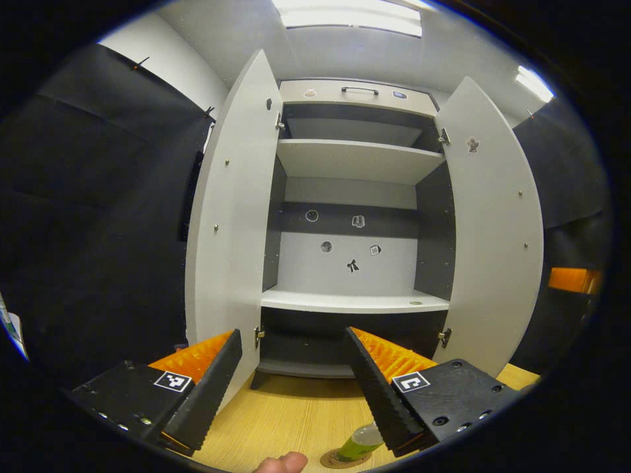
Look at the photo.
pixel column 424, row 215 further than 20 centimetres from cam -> yes
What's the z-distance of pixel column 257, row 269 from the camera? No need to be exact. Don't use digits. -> thirty-eight centimetres
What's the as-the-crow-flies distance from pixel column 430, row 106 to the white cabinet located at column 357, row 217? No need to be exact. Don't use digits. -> fifty centimetres
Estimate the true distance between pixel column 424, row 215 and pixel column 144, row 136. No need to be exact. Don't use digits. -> one hundred thirteen centimetres
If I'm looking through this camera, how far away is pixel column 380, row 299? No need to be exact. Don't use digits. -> fifty-three centimetres
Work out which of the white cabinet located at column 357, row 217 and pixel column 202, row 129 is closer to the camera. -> the white cabinet located at column 357, row 217
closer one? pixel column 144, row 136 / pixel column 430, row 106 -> pixel column 430, row 106
